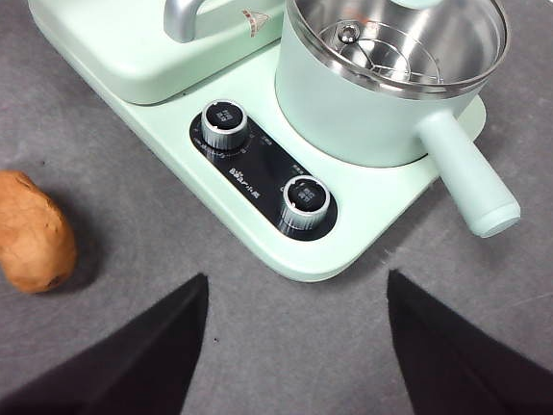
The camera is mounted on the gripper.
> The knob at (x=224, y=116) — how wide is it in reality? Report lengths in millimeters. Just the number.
32
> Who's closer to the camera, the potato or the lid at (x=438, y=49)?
potato
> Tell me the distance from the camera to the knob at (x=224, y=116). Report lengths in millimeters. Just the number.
316
